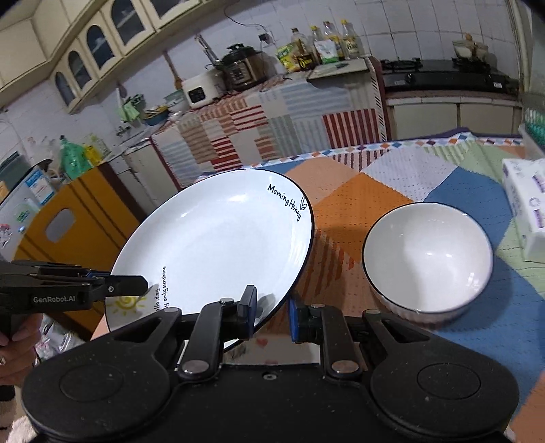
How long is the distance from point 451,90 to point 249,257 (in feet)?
4.037

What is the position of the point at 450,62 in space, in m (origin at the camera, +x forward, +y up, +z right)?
(0.834, 0.930, 0.953)

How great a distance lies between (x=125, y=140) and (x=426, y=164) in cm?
251.4

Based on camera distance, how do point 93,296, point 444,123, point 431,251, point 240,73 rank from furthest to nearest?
point 240,73 → point 444,123 → point 431,251 → point 93,296

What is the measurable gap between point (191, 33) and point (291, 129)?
1002mm

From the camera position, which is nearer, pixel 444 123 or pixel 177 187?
pixel 444 123

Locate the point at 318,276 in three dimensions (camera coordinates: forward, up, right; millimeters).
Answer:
(274, -41, 53)

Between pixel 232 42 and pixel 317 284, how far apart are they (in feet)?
5.187

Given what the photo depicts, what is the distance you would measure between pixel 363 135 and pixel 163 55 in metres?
1.476

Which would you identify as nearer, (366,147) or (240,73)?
(366,147)

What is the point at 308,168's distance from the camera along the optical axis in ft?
1.430

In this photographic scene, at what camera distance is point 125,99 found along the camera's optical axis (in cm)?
172.6

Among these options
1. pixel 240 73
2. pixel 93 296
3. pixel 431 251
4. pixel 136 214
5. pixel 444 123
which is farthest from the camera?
pixel 240 73

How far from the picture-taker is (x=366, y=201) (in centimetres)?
32.8

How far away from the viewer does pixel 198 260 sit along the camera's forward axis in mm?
212

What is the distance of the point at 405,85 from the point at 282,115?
0.600 m

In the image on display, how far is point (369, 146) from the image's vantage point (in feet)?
1.361

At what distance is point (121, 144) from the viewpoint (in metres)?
2.037

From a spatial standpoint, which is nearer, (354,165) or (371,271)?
(371,271)

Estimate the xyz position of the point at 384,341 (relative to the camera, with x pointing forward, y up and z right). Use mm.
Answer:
(67, -31, 35)

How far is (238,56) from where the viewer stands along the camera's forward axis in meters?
1.115

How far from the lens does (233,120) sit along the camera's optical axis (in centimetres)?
119.6

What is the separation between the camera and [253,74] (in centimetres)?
118.5
